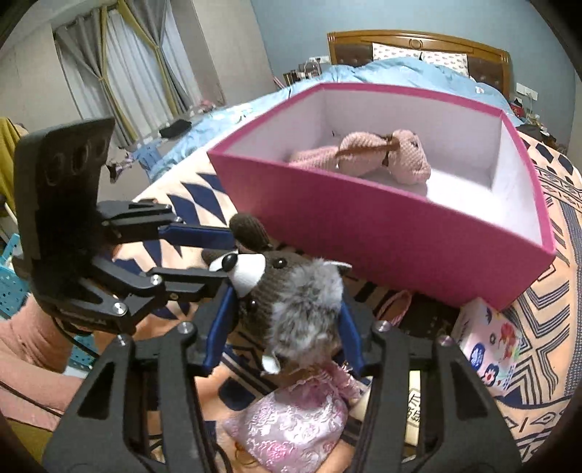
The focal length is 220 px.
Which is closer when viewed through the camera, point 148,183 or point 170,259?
point 170,259

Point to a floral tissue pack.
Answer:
(487, 346)

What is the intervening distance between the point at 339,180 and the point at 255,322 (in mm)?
91

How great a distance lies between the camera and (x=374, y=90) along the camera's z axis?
0.26m

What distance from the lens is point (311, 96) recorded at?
30.1 centimetres

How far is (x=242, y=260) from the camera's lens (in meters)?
0.12

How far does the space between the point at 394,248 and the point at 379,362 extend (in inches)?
3.53

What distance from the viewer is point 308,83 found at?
3.955 feet

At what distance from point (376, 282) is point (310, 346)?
113mm

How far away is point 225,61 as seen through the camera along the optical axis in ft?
6.31

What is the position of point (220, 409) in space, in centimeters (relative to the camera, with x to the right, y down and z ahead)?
(-4.9, 14.5, 12.9)

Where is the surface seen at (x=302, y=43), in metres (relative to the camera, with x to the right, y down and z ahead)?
(0.226, -2.095, 1.895)

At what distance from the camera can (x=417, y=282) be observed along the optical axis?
142mm

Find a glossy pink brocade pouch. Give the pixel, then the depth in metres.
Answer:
[291, 418], 0.099 metres

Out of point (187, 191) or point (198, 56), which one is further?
point (198, 56)

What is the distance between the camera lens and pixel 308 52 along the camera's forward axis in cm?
194.8

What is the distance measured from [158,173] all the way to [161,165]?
0.05 meters

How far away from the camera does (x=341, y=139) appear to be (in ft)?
1.18

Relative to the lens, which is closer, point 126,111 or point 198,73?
point 126,111
